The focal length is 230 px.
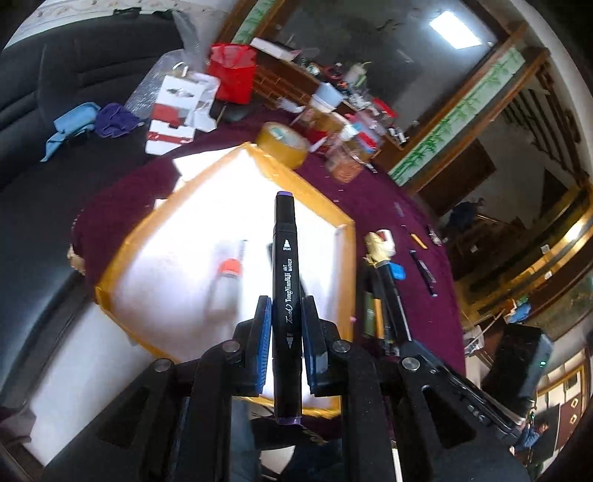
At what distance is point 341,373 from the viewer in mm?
71

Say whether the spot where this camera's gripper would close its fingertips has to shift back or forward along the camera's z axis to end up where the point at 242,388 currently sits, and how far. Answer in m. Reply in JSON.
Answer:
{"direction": "back", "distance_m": 0.063}

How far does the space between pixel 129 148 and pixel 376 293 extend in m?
0.89

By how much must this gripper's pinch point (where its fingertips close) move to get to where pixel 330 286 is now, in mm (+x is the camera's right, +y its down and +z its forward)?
(64, 24, 181)

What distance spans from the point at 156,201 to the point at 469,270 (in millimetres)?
3637

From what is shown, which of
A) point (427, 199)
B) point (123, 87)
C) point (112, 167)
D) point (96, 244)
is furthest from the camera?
point (427, 199)

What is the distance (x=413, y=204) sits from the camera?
2.891ft

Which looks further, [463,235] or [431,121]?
[463,235]

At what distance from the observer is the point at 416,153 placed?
4.366 feet

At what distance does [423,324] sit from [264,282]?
398 mm

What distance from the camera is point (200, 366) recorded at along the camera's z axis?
68 mm

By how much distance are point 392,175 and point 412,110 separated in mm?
527

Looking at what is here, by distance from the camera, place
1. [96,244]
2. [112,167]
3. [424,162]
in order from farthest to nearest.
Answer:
[424,162], [112,167], [96,244]

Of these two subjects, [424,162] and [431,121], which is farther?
[424,162]

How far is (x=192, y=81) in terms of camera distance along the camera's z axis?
639 millimetres

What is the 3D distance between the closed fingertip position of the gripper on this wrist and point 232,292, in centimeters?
10.2

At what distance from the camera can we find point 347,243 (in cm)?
35.6

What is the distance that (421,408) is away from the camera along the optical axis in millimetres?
46

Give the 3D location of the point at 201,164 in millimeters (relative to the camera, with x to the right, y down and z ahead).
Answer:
(-122, -115, 302)

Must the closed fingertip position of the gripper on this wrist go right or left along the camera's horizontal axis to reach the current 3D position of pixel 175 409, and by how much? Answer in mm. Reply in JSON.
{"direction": "left", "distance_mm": 37}

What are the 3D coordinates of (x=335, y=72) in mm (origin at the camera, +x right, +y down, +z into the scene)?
(309, -1058, 1102)

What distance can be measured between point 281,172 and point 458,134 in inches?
60.87

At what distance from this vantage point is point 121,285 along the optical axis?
154 millimetres

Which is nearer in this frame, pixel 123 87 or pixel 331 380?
pixel 331 380

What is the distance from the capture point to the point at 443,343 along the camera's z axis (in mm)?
434

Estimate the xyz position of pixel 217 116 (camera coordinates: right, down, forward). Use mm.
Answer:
(-341, -634, 982)

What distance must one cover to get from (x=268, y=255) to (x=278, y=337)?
173 mm
